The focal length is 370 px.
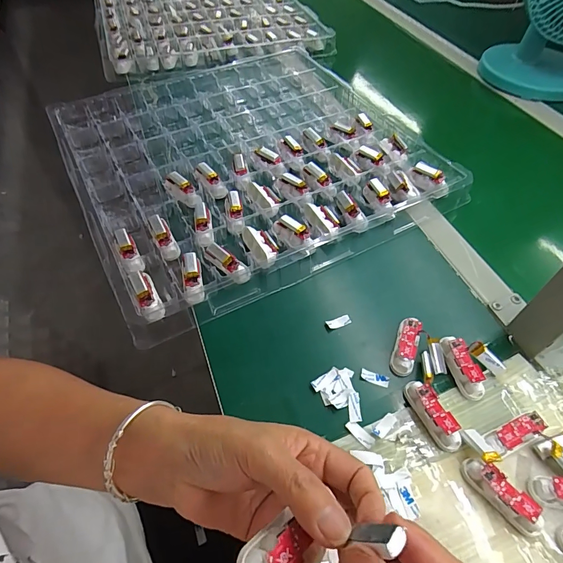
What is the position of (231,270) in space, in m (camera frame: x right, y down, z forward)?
(-0.055, -0.013, 0.411)

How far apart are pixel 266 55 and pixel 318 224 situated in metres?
0.455

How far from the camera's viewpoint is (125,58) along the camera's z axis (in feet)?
2.303

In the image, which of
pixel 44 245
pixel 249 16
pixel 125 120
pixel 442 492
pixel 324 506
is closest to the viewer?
pixel 324 506

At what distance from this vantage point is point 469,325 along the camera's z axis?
0.394 meters

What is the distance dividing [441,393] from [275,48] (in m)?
0.706

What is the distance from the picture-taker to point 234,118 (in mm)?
600

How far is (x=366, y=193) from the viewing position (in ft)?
1.642

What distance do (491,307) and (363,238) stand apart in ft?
0.531

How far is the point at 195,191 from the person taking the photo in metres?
0.486

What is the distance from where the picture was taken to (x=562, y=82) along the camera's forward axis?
2.242 feet

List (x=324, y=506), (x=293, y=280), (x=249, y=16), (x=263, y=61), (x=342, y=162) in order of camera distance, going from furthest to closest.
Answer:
(x=249, y=16) > (x=263, y=61) > (x=342, y=162) > (x=293, y=280) > (x=324, y=506)

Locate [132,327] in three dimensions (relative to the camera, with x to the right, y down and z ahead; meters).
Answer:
(-0.147, 0.045, 0.367)

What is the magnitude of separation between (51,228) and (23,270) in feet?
0.645

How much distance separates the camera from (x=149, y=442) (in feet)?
0.768

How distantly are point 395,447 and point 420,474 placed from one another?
0.026 meters

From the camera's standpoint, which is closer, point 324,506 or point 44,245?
point 324,506

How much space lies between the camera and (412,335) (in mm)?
366

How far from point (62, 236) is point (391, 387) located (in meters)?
1.543

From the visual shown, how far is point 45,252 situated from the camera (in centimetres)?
149.6

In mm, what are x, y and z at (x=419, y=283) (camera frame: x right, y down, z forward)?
(156, 3, 422)

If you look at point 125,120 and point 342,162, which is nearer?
point 342,162

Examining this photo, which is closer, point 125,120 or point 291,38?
point 125,120
